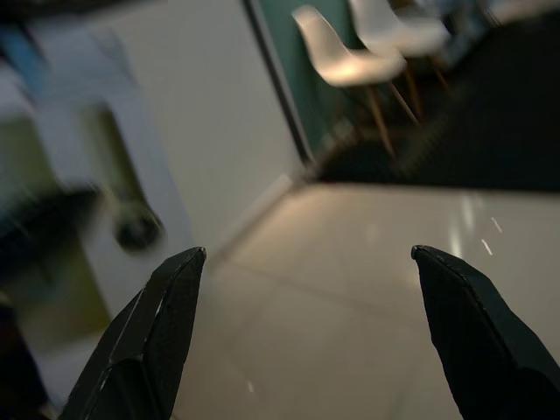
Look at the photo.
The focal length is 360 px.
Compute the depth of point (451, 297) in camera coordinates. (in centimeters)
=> ~8.9 centimetres
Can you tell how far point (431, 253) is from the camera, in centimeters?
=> ~10.6 centimetres
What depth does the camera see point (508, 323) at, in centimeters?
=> ~7.4 centimetres
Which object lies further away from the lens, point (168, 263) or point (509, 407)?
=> Point (168, 263)
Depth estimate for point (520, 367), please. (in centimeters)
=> ~6.6 centimetres
